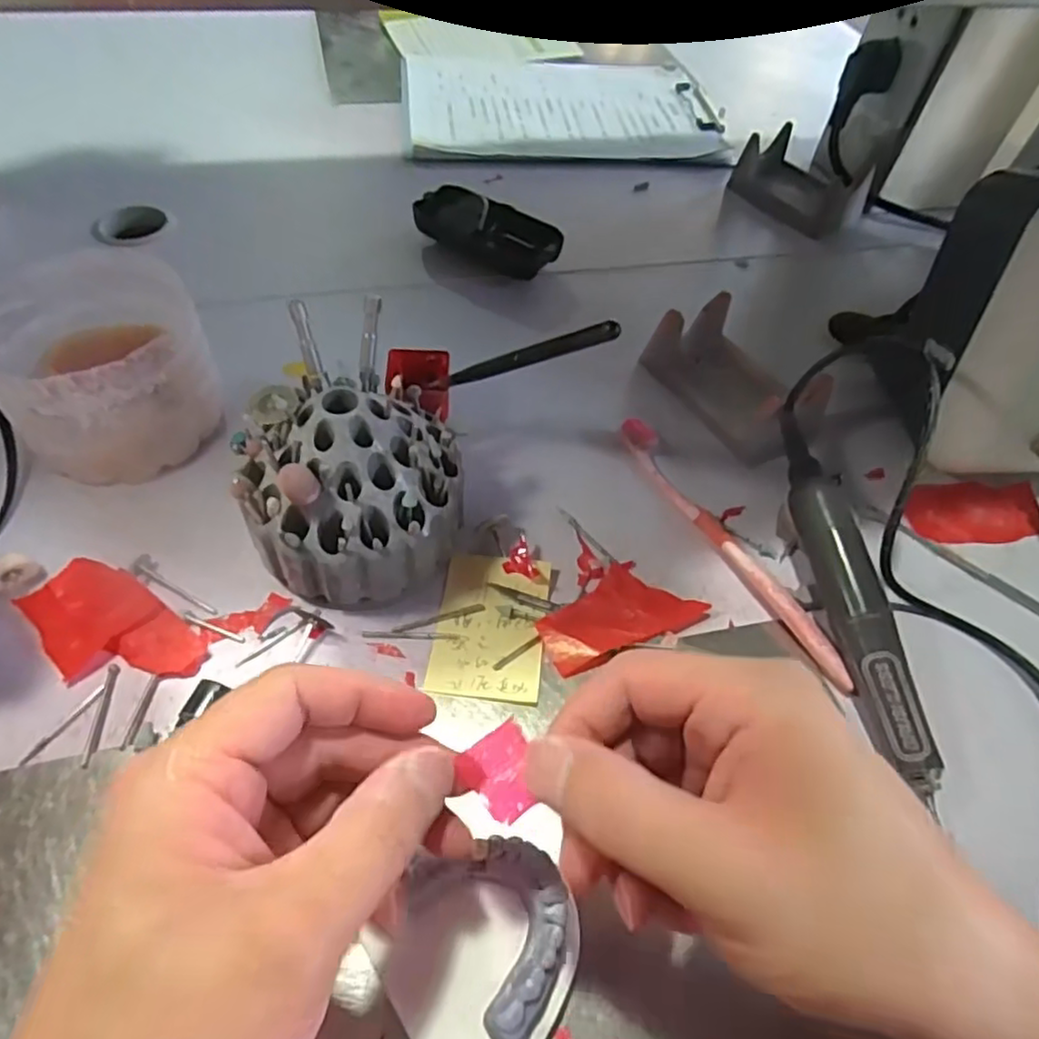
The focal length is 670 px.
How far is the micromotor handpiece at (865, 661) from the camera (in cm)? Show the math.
Opposite edges: (800, 480), (933, 809)
Actual span ≈ 16.8 cm
Span in the image = sqrt((933 - 800)^2 + (809 - 480)^2) = 355 px
Distance = focal length * actual span / span in the image = 670 * 16.8 / 355 = 31.7 cm
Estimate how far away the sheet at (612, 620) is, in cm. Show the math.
Opposite edges: (553, 664), (704, 603)
Actual span ≈ 8.0 cm
Span in the image = sqrt((704 - 553)^2 + (664 - 603)^2) = 163 px
Distance = focal length * actual span / span in the image = 670 * 8.0 / 163 = 32.9 cm
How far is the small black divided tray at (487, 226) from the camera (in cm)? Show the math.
Opposite edges: (416, 200), (552, 262)
Actual span ≈ 11.0 cm
Span in the image = sqrt((552 - 416)^2 + (262 - 200)^2) = 149 px
Distance = focal length * actual span / span in the image = 670 * 11.0 / 149 = 49.5 cm
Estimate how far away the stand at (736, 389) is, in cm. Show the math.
Opposite edges: (664, 316), (811, 436)
Actual span ≈ 11.6 cm
Span in the image = sqrt((811 - 664)^2 + (436 - 316)^2) = 190 px
Distance = focal length * actual span / span in the image = 670 * 11.6 / 190 = 40.9 cm
